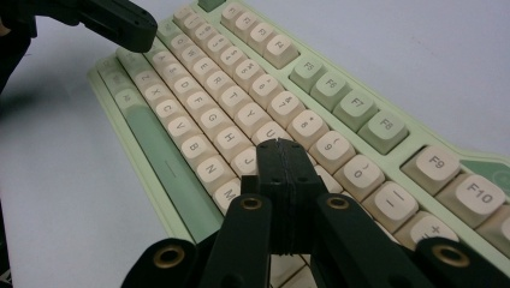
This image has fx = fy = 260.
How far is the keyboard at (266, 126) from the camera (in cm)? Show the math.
Physical size ≈ 21.9 cm
Opposite edges: (105, 109), (454, 147)
Apparent size = √((454 - 105)² + (147 - 109)²) = 351 px
Distance = focal length · physical size / apparent size = 260 · 21.9 / 351 = 16.2 cm
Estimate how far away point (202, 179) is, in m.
0.141
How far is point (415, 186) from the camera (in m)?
0.123
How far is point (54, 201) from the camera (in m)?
0.182
